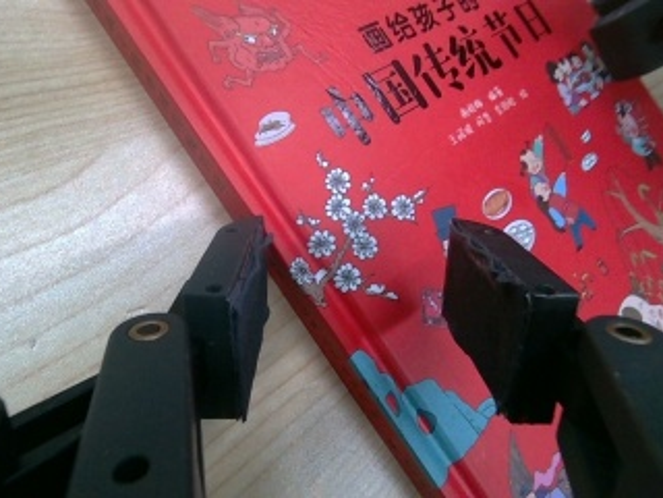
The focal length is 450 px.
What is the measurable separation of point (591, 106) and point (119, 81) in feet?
0.527

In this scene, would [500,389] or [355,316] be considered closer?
[500,389]

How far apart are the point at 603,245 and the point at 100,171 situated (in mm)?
150

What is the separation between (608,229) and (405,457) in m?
0.103

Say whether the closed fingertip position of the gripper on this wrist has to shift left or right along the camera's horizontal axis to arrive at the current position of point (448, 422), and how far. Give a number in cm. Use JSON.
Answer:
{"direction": "right", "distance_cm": 2.2}

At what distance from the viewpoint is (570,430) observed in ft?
0.227

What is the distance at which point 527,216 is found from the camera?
0.438 ft

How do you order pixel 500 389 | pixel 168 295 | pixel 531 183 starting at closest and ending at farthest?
pixel 500 389
pixel 168 295
pixel 531 183

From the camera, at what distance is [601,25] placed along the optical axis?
16.1 centimetres

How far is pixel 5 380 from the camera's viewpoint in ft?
0.269

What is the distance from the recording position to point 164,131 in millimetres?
109

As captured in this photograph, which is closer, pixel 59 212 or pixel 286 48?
pixel 59 212

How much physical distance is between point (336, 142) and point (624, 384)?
0.083 meters

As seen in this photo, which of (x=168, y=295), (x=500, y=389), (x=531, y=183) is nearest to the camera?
(x=500, y=389)

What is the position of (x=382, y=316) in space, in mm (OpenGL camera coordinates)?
(12, -15, -104)

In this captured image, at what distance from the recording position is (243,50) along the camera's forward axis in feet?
0.372

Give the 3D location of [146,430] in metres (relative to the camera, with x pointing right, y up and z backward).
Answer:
(-0.020, -0.020, -0.048)

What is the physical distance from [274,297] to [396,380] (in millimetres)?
35

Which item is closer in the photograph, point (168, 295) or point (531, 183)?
point (168, 295)

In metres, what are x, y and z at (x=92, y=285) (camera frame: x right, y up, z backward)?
(-0.051, -0.008, -0.093)

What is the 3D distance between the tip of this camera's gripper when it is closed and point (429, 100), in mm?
57

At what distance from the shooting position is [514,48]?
0.158 meters

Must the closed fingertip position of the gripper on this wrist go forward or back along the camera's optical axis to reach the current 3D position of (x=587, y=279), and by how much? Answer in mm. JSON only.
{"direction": "forward", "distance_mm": 28}

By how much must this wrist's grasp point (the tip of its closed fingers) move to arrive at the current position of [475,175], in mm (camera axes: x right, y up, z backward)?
(35, 23, -16)

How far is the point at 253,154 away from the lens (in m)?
0.108

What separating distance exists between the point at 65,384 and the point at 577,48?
20.0 cm

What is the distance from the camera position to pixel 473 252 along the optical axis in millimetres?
87
